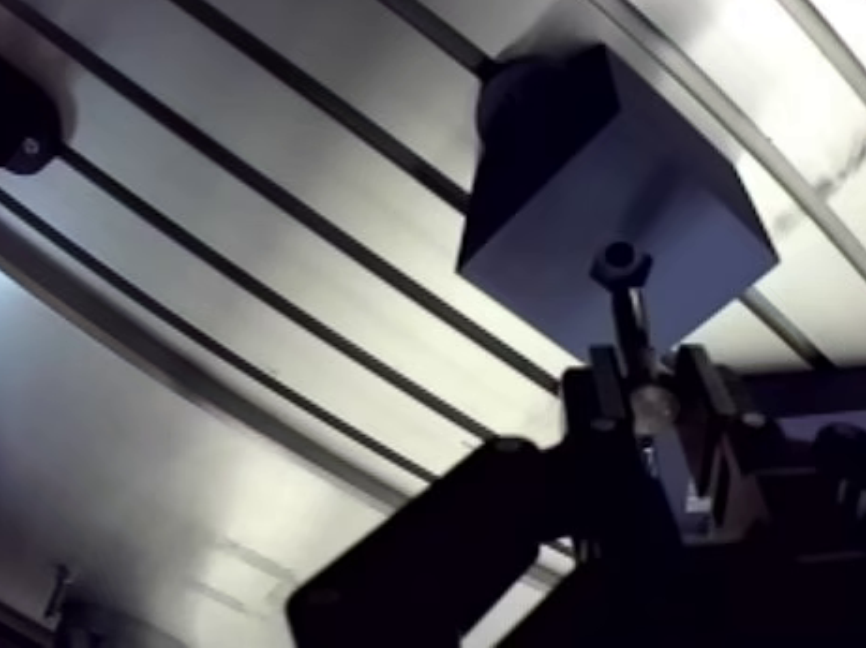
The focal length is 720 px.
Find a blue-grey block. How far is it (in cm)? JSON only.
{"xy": [600, 173], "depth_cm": 20.5}
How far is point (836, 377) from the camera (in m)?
0.33
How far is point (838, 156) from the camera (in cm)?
27.1
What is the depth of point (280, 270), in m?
0.32
